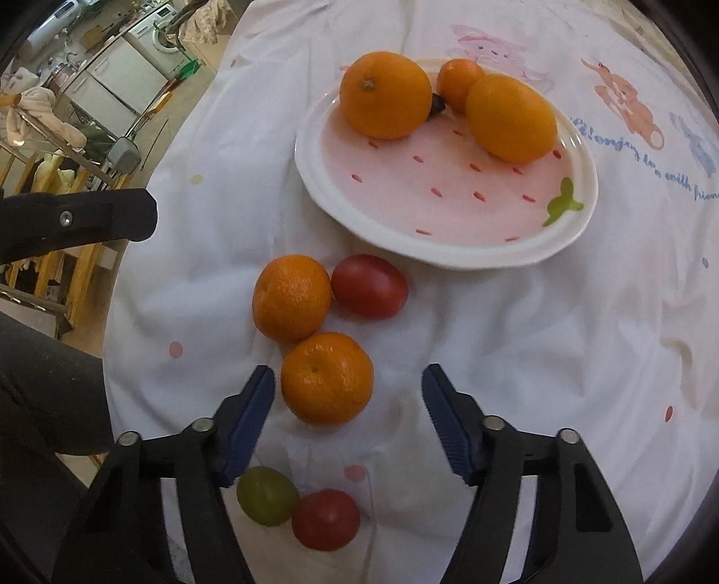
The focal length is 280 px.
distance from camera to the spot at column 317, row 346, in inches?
About 4.5in
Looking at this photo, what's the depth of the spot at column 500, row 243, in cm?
About 12.2cm
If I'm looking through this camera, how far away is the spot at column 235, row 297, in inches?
About 6.1in
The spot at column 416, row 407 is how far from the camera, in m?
About 0.121m
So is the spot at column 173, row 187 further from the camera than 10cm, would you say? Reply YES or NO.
YES
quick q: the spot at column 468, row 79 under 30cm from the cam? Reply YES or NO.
YES
